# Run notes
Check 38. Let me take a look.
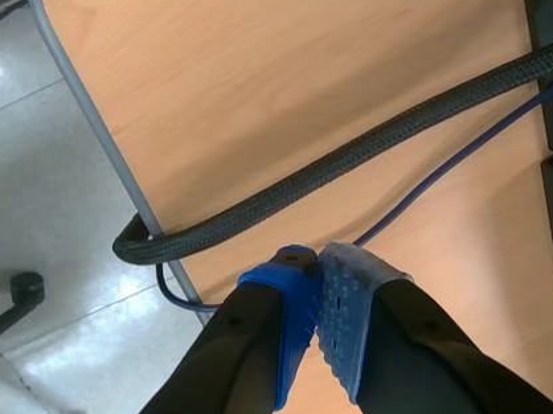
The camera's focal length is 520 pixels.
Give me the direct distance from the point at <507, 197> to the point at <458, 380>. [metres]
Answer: 0.288 m
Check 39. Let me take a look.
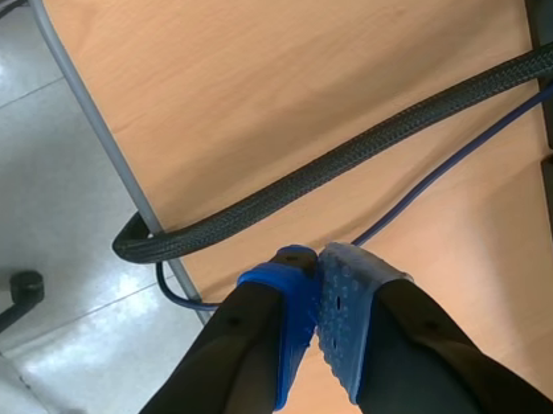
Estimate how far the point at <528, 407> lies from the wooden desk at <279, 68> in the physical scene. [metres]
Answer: 0.245 m
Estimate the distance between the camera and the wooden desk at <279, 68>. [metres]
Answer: 0.289 m
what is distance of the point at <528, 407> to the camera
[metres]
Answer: 0.069 m
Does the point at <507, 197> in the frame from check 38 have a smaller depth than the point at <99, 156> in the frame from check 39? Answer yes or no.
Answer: yes
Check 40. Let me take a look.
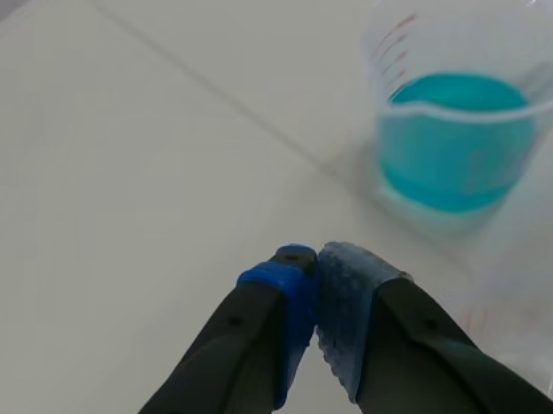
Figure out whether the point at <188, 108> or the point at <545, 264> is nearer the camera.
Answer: the point at <545, 264>
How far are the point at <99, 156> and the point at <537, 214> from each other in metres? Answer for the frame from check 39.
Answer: 0.876 m
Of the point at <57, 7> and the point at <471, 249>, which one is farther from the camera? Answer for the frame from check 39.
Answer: the point at <471, 249>
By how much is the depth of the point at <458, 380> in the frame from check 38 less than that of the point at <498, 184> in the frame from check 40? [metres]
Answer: 0.183 m
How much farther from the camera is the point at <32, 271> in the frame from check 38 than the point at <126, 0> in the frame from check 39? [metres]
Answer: 0.836 m
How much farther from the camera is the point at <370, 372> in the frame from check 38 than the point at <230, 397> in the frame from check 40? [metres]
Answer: 0.032 m
